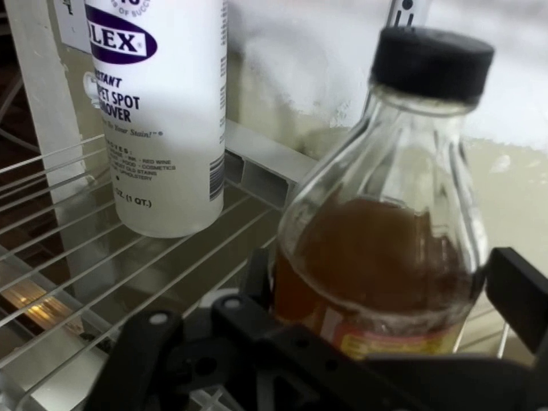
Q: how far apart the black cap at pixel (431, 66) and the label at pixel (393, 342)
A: 7.9 cm
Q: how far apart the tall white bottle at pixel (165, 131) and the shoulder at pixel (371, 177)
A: 17.2 cm
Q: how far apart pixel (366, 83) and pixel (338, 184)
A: 26.5 cm
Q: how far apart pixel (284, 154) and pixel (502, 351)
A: 28.7 cm
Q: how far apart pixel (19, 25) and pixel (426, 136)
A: 70.9 cm
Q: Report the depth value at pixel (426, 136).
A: 11.5 cm
